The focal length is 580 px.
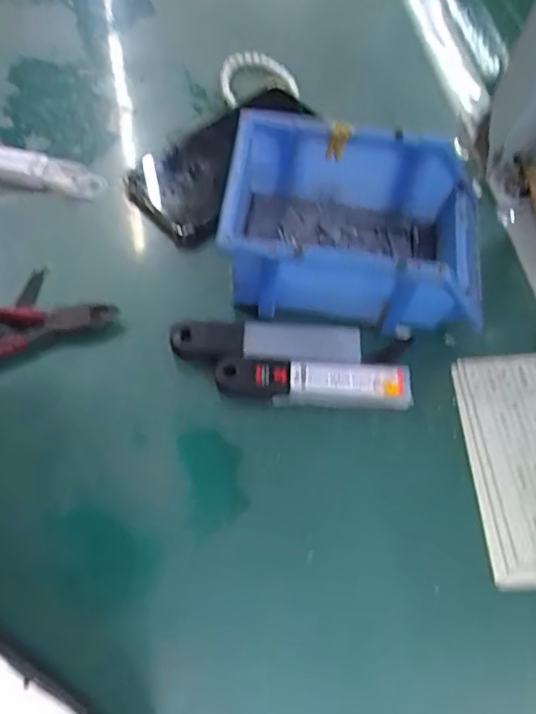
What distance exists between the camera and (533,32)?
1.435 ft

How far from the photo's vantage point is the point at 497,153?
0.495 m

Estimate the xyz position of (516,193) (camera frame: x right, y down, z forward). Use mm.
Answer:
(206, -135, 489)

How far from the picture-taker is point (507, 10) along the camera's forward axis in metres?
0.691

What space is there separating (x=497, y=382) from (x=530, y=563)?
12.1 cm

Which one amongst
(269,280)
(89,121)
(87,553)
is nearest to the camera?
(87,553)

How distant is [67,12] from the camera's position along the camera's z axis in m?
0.590

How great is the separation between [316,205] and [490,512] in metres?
0.262

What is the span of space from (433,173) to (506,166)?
0.365 ft

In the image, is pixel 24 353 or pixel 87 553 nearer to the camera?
pixel 87 553

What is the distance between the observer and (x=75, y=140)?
1.648 feet

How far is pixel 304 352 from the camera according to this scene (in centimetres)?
39.9

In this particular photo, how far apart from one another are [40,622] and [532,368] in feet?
1.180

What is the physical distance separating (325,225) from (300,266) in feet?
0.351

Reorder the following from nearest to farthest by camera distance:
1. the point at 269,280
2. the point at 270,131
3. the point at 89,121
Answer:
the point at 269,280
the point at 270,131
the point at 89,121

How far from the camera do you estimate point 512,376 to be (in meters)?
0.408

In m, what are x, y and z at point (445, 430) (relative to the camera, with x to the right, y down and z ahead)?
(0.117, 0.049, 0.380)

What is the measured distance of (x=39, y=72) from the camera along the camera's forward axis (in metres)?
0.537

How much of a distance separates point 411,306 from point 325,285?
6.0cm

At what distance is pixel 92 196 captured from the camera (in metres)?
0.466

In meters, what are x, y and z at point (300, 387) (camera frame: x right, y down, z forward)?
(0.022, 0.020, 0.387)

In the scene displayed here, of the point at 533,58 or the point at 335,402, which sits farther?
the point at 533,58

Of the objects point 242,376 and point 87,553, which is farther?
point 242,376
